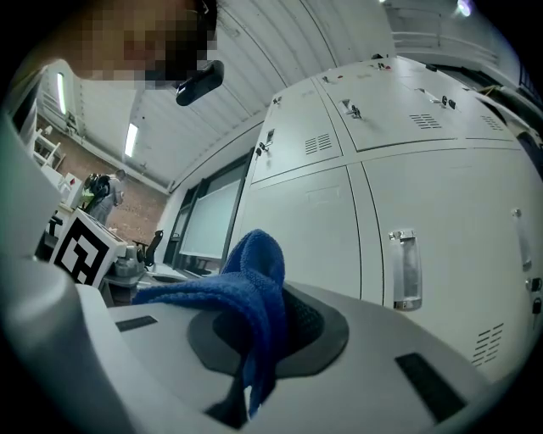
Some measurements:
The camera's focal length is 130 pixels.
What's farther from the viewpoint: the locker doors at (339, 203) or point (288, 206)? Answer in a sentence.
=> I'd go with point (288, 206).
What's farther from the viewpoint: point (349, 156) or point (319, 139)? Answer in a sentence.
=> I'd go with point (319, 139).
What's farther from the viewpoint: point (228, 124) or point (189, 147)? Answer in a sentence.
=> I'd go with point (189, 147).
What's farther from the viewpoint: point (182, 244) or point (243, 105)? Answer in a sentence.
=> I'd go with point (182, 244).
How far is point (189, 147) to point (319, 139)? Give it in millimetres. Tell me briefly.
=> Just about 3037 mm.
